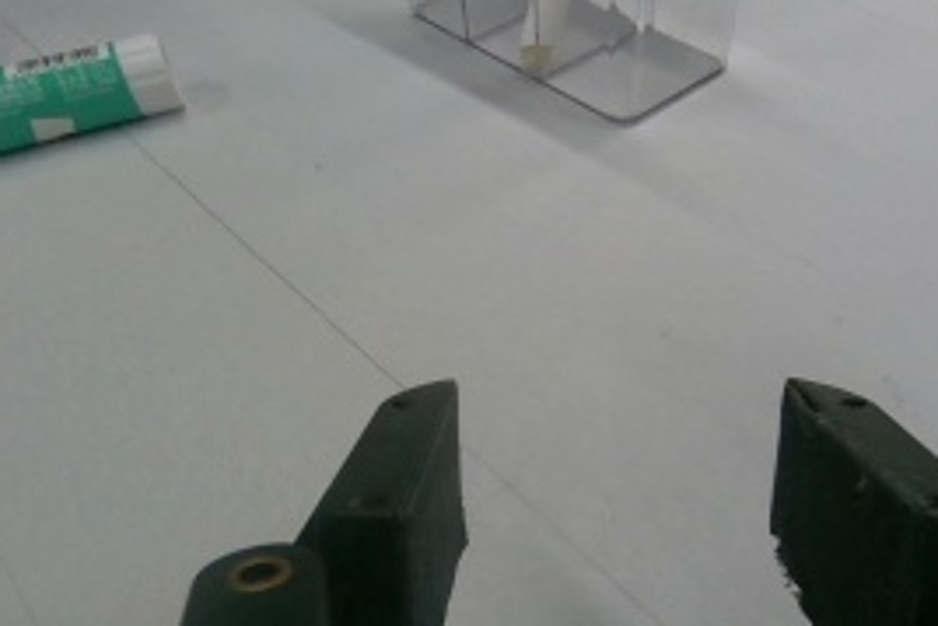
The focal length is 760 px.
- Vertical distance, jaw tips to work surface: 56 mm
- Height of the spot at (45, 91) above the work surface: 19 mm
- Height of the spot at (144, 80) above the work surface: 16 mm
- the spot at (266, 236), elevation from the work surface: 0 mm
